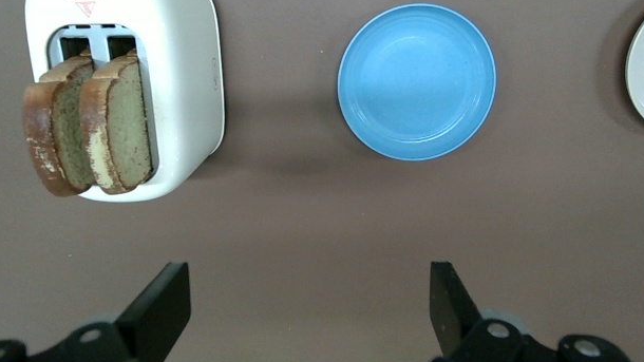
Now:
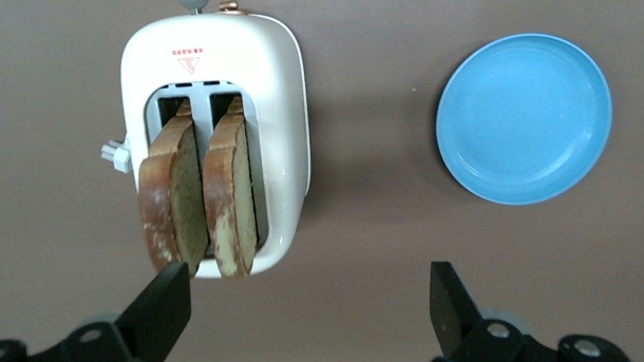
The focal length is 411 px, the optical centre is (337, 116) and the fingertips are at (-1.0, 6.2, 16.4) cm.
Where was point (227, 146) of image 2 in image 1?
[109, 77]
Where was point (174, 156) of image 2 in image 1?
[62, 84]
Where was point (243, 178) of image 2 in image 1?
[131, 110]
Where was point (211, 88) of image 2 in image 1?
[108, 30]
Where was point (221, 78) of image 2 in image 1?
[116, 22]
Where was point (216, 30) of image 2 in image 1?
out of view
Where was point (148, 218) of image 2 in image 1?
[30, 133]
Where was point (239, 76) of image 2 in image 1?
[131, 21]
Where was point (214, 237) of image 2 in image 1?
[89, 152]
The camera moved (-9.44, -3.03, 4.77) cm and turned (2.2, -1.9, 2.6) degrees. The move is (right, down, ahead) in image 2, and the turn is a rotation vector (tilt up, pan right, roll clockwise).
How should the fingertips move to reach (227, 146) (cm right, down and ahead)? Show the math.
Match in image 1: (109, 77)
Lens distortion: small
With the camera's turn undone = (109, 77) rotated by (-2.2, 1.9, -2.6) degrees = (126, 103)
Parallax in x = 126 - 227 = -101 px
Pixels from centre = 126 - 337 = -211 px
Depth = (focal length * move right - pixels from centre * move ahead) / parallax = (411 * (-9.44) - (-211) * 4.77) / (-101) = (-3879.84 - (-1006.47)) / (-101) = -2873.37 / (-101) = 28.4 cm
Right of the camera = (x - centre x) * depth / focal length = (227 - 337) * 28.4 / 411 = -7.6 cm
Down from the camera = (y - centre y) * depth / focal length = (146 - 116) * 28.4 / 411 = 2.1 cm
From the fingertips = (right, down, depth) - fingertips = (-7.6, 2.1, 28.4) - (-1.0, 6.2, 16.4) = (-6.6, -4.1, 12.0) cm
Between the fingers? no
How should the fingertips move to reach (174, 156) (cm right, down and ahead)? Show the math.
Match in image 1: (62, 84)
Lens distortion: small
With the camera's turn undone = (62, 84) rotated by (-2.2, 1.9, -2.6) degrees = (81, 112)
Parallax in x = 81 - 174 = -93 px
Pixels from centre = 81 - 337 = -256 px
Depth = (focal length * move right - pixels from centre * move ahead) / parallax = (411 * (-9.44) - (-256) * 4.77) / (-93) = (-3879.84 - (-1221.12)) / (-93) = -2658.72 / (-93) = 28.6 cm
Right of the camera = (x - centre x) * depth / focal length = (174 - 337) * 28.6 / 411 = -11.3 cm
Down from the camera = (y - centre y) * depth / focal length = (156 - 116) * 28.6 / 411 = 2.8 cm
From the fingertips = (right, down, depth) - fingertips = (-11.3, 2.8, 28.6) - (-1.0, 6.2, 16.4) = (-10.3, -3.4, 12.2) cm
Between the fingers? no
